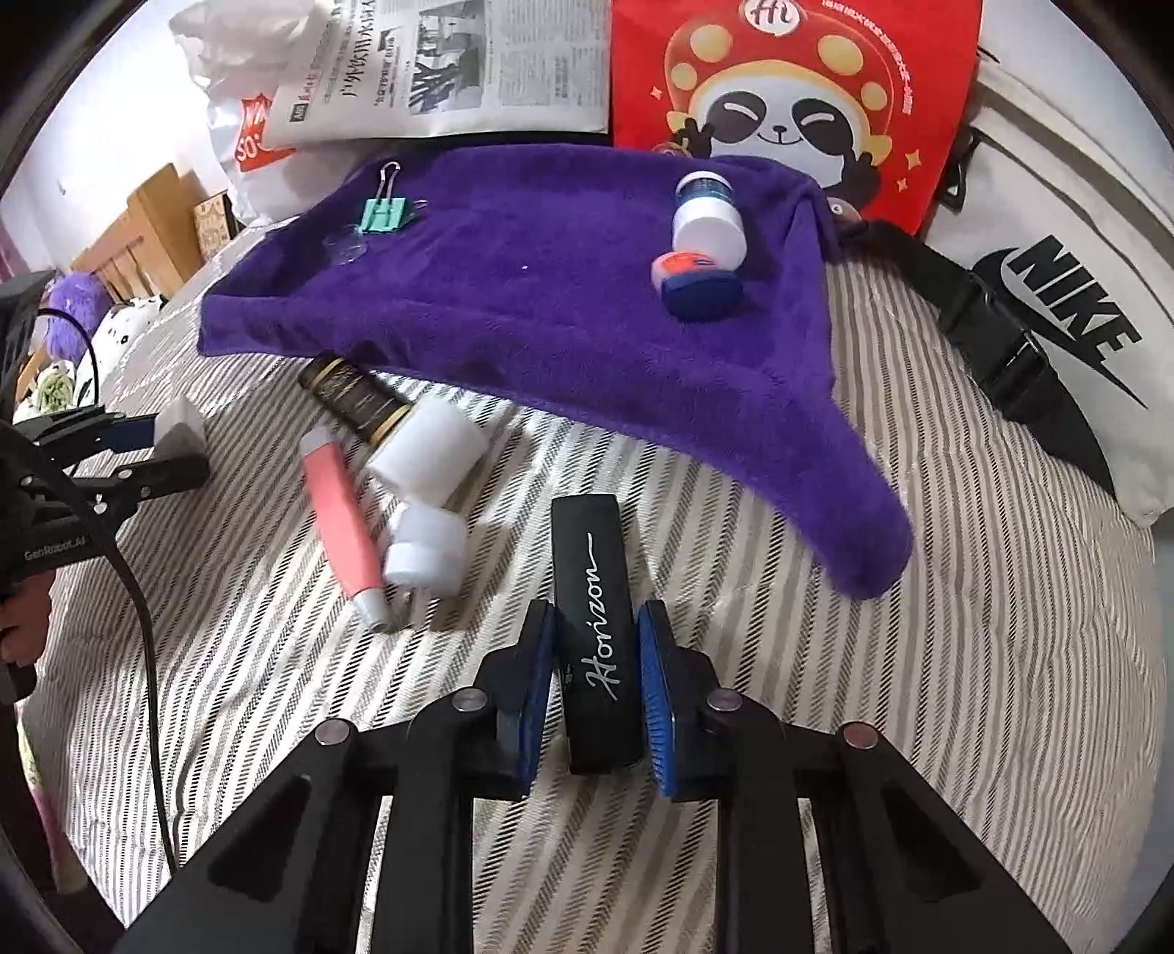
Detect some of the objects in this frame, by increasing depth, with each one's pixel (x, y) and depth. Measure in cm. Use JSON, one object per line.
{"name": "pink tube", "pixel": [353, 558], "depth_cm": 12.8}
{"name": "black cylindrical tube", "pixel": [372, 409], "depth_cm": 15.8}
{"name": "white plastic bottle", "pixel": [706, 221], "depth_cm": 17.6}
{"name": "purple towel", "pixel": [523, 277], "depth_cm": 20.5}
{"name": "green binder clip", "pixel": [382, 213], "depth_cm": 24.3}

